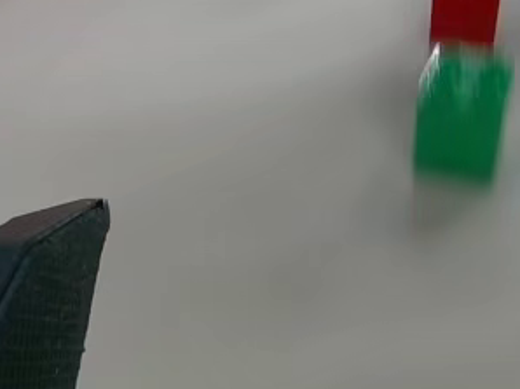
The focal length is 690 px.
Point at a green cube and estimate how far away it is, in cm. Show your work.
Location: (468, 81)
Endpoints: (418, 105), (502, 119)
Apparent size = √((502 − 418)² + (119 − 105)²) = 85 px
Physical size ≈ 3.1 cm
Depth = focal length × physical size / apparent size = 690 × 3.1 / 85 = 25.2 cm
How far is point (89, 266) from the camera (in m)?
0.096
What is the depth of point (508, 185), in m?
0.256
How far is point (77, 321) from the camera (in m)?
0.089
